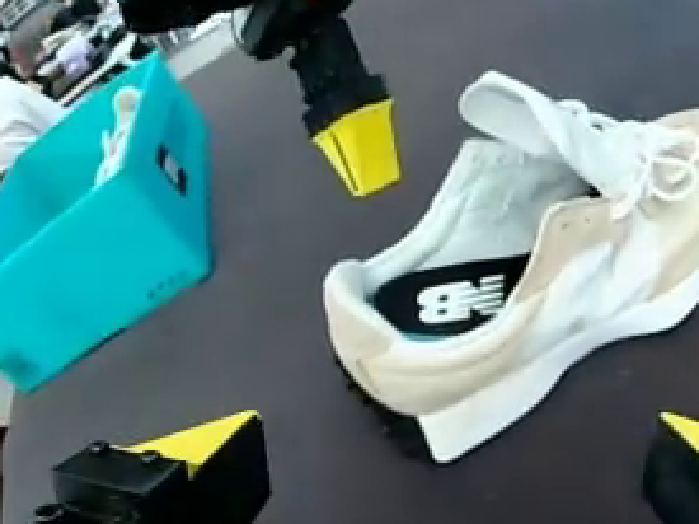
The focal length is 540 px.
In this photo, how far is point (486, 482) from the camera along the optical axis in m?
0.27

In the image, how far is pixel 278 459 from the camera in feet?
1.14

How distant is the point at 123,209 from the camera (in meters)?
0.45

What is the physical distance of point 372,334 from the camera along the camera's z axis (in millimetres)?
241

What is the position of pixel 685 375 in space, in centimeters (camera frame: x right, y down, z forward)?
(18.1, 6.7, 25.1)

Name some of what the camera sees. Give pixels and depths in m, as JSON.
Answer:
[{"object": "shoe", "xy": [542, 263], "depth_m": 0.224}]

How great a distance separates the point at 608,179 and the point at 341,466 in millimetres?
230

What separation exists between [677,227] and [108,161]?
1.953 ft

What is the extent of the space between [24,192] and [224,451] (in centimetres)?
80.4

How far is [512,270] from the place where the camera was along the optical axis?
27.7 centimetres

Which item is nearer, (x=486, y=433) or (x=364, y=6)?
(x=486, y=433)

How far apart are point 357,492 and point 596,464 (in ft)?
0.46

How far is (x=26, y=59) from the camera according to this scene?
5.32m

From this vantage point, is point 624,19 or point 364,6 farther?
point 364,6

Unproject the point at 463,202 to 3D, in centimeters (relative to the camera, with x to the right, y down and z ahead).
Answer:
(6.1, -3.2, 28.3)

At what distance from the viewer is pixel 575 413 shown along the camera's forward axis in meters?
0.27

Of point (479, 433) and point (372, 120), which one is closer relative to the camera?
point (372, 120)

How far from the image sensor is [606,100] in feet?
1.38
